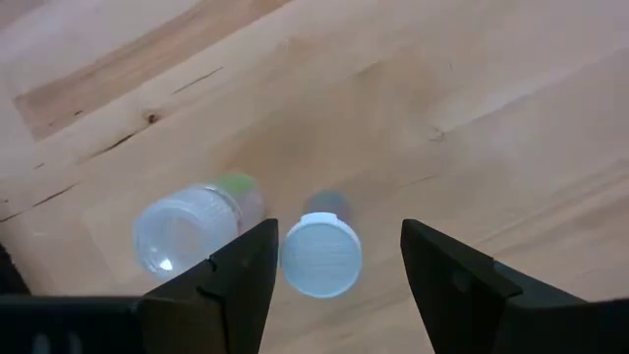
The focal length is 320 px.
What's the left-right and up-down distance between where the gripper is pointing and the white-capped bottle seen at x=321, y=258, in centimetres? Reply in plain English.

0.8 centimeters left and 0.5 centimeters down, roughly.

